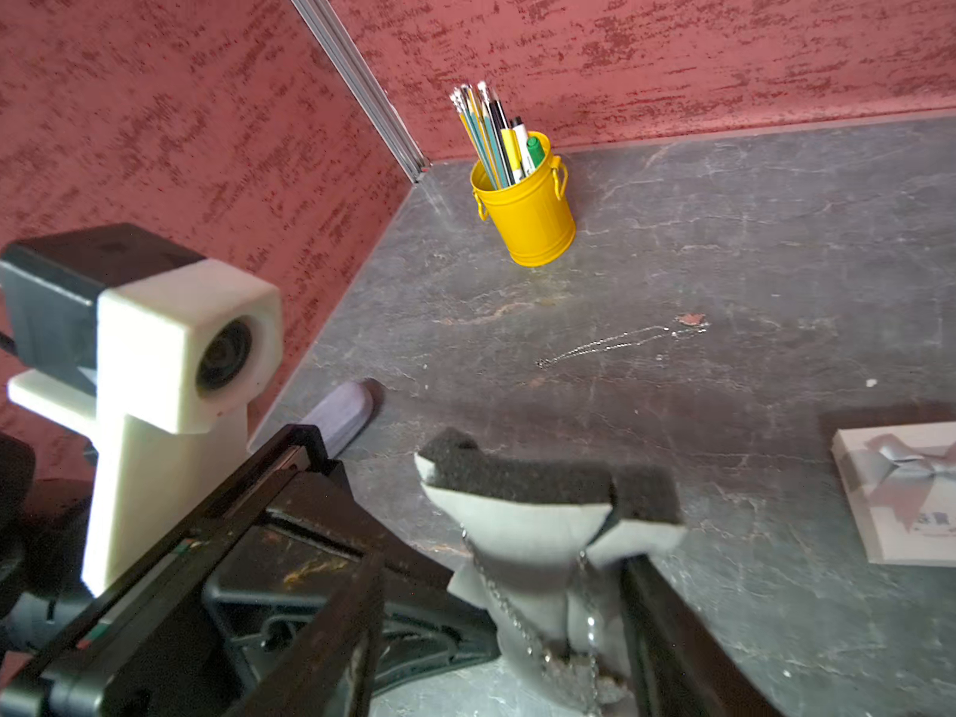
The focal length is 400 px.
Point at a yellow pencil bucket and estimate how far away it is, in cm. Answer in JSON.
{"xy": [529, 205], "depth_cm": 44.6}
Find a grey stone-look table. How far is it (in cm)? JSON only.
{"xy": [797, 248], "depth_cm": 38.0}
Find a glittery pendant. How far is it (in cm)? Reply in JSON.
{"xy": [572, 674], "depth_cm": 9.6}
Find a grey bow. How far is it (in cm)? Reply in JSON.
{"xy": [943, 464], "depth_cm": 23.5}
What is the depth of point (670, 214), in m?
0.464
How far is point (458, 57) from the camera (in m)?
0.595
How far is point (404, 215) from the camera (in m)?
0.716
